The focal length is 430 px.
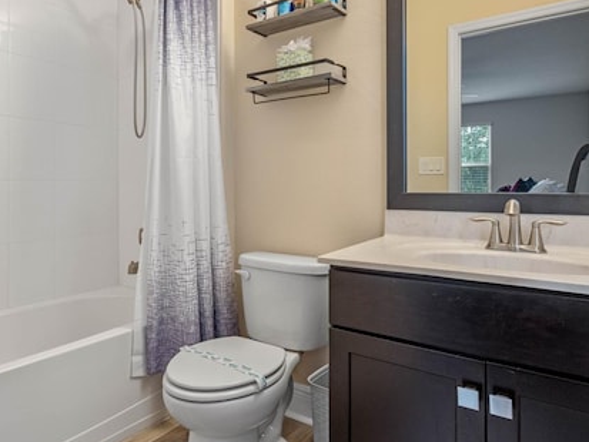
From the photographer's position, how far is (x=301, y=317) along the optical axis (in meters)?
1.66

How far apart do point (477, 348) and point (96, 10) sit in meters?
2.42

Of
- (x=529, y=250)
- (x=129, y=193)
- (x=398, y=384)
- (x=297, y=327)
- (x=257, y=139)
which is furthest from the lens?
(x=129, y=193)

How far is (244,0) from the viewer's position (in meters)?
1.99

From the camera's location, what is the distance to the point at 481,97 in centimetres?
153

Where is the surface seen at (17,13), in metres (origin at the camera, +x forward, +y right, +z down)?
(1.86, -1.35, -1.02)

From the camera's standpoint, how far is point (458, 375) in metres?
1.08

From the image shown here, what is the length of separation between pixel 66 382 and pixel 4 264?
766 mm

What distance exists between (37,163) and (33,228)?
0.33 meters

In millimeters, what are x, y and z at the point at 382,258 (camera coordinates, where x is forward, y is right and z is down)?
(1220, 234, 99)

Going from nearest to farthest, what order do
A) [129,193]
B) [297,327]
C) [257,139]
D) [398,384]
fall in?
[398,384]
[297,327]
[257,139]
[129,193]

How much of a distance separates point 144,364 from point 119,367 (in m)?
0.11

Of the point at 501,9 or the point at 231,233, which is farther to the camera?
the point at 231,233

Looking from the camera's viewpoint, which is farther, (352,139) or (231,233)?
(231,233)

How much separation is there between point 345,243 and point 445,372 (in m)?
0.79

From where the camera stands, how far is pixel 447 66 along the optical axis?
5.16 ft

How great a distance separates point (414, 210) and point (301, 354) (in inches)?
32.9

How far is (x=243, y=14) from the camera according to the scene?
200 centimetres

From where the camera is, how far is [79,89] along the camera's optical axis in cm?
216

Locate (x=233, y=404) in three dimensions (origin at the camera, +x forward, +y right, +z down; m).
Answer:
(1.29, -0.19, 0.54)

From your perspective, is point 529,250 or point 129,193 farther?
point 129,193

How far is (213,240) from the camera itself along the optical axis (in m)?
1.90

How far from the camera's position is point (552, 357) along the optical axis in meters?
0.99
